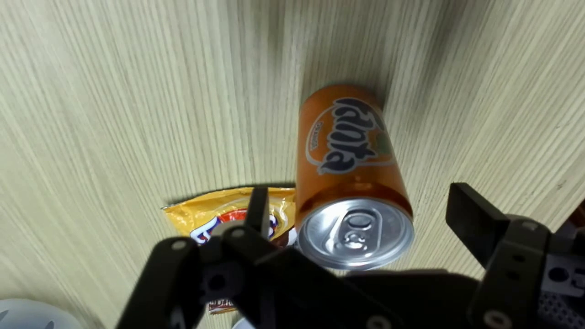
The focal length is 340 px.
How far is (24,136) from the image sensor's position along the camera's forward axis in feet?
0.841

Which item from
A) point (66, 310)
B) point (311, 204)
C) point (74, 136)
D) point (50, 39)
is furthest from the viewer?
point (66, 310)

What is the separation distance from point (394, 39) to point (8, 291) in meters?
0.527

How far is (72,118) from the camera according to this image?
24.4cm

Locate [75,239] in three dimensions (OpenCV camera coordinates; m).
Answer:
(-0.222, 0.076, 0.341)

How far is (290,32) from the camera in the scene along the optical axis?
0.653 ft

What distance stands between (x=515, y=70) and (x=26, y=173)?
37.6 cm

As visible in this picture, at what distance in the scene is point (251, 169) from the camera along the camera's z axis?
26.9 centimetres

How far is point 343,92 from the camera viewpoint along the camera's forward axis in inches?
8.23

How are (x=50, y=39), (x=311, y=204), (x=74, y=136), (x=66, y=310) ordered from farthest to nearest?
1. (x=66, y=310)
2. (x=74, y=136)
3. (x=50, y=39)
4. (x=311, y=204)

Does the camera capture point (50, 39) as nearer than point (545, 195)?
Yes

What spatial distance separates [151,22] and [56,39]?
0.205ft

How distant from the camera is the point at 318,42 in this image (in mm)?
202

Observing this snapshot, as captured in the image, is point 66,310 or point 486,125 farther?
point 66,310

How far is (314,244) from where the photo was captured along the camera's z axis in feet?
0.539

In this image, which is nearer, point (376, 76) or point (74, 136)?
point (376, 76)

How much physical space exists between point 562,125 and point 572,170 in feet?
0.160

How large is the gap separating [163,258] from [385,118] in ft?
0.586

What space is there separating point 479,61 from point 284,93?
123 millimetres

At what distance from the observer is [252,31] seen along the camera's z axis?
199 millimetres

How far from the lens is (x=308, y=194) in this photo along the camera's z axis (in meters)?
0.160

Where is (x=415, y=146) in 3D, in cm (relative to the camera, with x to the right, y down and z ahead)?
(9.0, -1.3, 24.9)

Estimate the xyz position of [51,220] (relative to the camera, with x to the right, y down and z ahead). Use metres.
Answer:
(-0.233, 0.054, 0.322)
